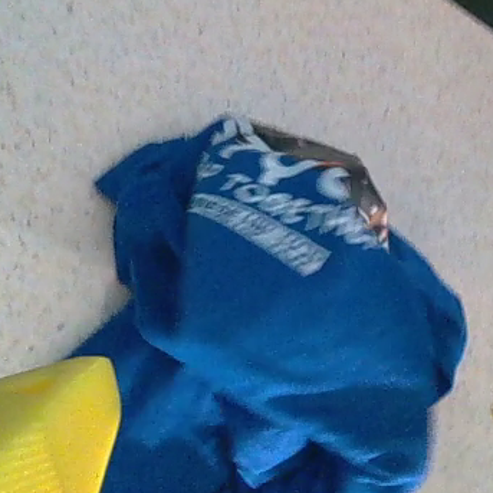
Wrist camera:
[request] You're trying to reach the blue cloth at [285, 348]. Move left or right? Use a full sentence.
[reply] The blue cloth at [285, 348] is positioned to the gripper's left.
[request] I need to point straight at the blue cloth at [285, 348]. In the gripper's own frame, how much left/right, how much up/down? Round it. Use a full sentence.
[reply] Aligning the claw with the blue cloth at [285, 348] in the tool frame takes 1 inch to the left and 4 inches down.
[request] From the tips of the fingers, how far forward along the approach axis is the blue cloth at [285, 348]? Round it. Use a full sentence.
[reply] Projected onto the approach axis, the distance from the fingertips to the blue cloth at [285, 348] comes to 5 inches.
